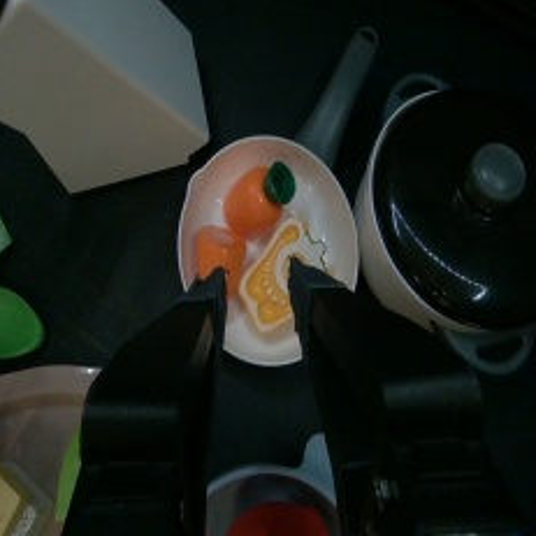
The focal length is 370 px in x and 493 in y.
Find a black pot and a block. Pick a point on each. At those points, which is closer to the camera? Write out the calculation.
Black pot: at (465, 198), depth: about 20.2 cm
Block: at (80, 59), depth: about 18.2 cm
Compare the depths: 18.2 < 20.2
Answer: block
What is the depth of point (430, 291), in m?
0.203
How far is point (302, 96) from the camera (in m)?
0.304
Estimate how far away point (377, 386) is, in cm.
7.4
